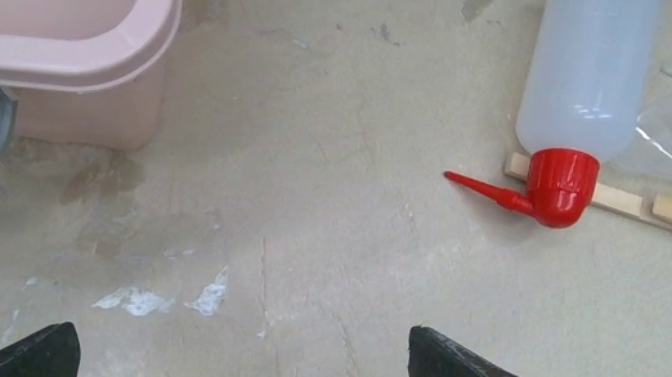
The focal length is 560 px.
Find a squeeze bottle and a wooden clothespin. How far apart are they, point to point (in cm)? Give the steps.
Squeeze bottle: pixel (592, 49), depth ~ 29.3 cm
Wooden clothespin: pixel (668, 212), depth ~ 32.0 cm
Offset in the image plane ~ 10.4 cm
Depth offset = 32.0 - 29.3 = 2.7 cm
Straight-line distance = sqrt(offset in the image plane**2 + depth offset**2) = sqrt(10.4**2 + 2.7**2) = 10.7 cm
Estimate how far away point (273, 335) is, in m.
0.305
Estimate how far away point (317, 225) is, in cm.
31.7
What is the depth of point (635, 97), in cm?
29.6
